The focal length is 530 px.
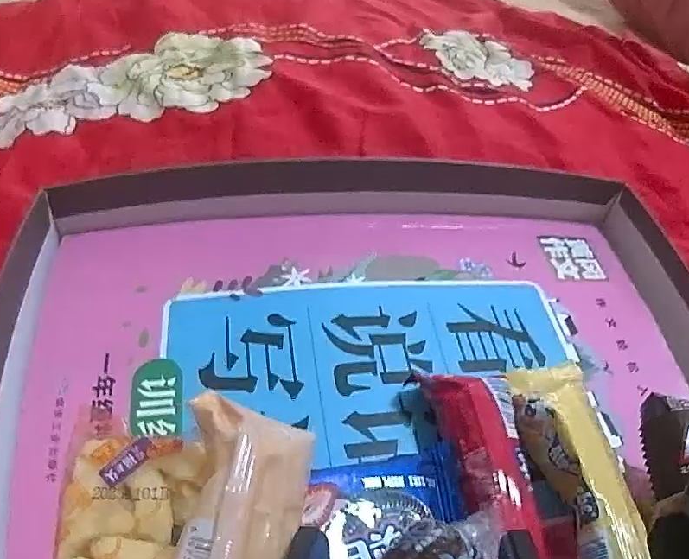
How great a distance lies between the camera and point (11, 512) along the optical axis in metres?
0.144

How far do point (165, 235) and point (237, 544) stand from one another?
0.167 meters

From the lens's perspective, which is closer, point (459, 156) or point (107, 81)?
point (459, 156)

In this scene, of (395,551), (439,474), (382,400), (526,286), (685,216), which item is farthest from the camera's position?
(685,216)

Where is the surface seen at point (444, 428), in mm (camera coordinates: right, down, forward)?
(32, 48, 165)

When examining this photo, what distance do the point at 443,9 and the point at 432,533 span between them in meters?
0.497

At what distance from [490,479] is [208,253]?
0.507ft

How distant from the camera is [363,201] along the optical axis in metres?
0.258

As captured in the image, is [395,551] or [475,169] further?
[475,169]

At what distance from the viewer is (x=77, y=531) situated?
0.389 feet

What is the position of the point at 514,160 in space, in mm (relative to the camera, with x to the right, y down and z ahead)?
(101, -77, 312)

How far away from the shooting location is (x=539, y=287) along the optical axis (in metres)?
0.241

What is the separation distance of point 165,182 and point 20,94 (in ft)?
0.687

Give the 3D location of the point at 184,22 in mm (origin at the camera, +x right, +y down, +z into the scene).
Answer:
(-138, -223, 402)

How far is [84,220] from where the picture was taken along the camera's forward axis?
234 mm

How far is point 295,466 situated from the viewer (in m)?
0.128

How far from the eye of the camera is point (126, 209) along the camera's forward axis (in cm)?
23.6

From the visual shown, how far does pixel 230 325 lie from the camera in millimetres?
208

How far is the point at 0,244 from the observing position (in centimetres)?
22.5

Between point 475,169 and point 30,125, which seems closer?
point 475,169

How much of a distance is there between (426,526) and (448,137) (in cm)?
24.9

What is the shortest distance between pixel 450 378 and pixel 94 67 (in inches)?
13.68

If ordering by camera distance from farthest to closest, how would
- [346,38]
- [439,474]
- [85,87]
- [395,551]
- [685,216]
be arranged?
[346,38] > [85,87] > [685,216] > [439,474] > [395,551]
